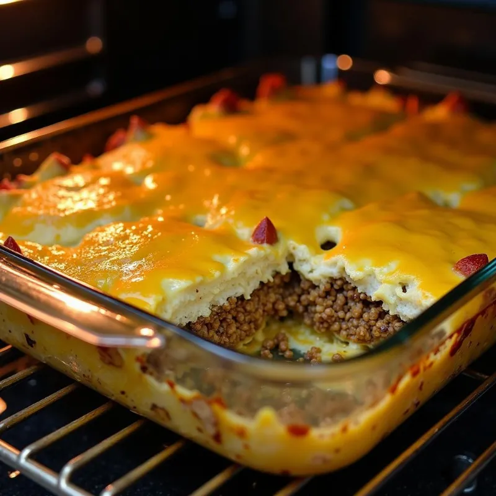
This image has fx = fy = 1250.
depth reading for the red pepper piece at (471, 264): 66.4 cm
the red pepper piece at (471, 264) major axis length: 1.9 cm
